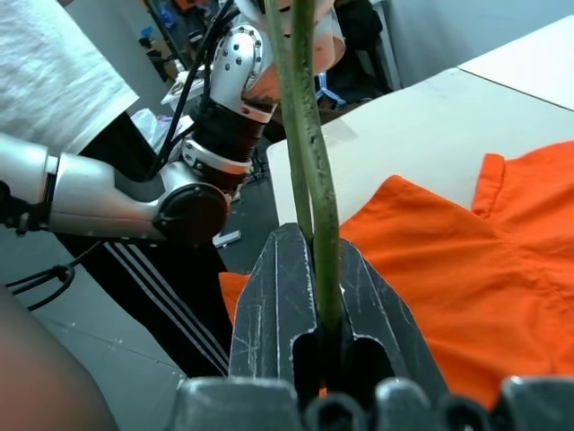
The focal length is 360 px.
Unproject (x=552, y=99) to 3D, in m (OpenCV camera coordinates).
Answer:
(0.355, -0.152, 0.463)

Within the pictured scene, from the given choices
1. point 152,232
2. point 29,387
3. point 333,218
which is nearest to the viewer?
point 333,218

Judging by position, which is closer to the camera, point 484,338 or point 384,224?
point 484,338

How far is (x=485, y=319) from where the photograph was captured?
0.837 ft

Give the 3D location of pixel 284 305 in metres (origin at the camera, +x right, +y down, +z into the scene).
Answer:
(0.000, 0.016, 0.063)

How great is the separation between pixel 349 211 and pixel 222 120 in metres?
0.215

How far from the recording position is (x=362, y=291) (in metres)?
0.068

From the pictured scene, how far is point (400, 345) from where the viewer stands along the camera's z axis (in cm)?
5.9

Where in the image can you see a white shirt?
(62,82)

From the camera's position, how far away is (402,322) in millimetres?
63

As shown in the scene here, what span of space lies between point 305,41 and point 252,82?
223mm

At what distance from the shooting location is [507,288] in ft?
0.877

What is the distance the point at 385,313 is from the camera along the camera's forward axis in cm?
6.4

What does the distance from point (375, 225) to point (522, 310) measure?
16.0cm

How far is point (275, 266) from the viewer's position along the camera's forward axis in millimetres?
72

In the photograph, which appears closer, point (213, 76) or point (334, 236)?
point (334, 236)

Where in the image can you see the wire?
[309,136]

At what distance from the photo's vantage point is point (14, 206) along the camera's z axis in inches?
10.32

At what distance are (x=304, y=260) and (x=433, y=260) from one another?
27.8 cm
